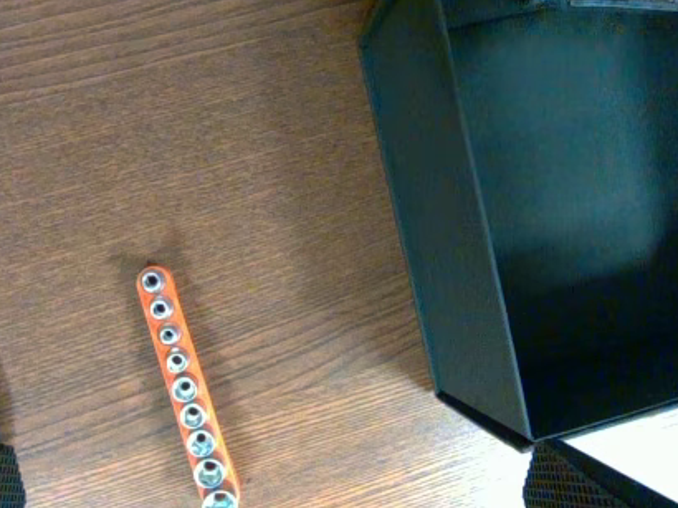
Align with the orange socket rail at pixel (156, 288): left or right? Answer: left
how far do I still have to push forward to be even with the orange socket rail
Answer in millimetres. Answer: 143
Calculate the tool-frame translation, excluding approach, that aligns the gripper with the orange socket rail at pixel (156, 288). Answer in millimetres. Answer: left 54 and down 37
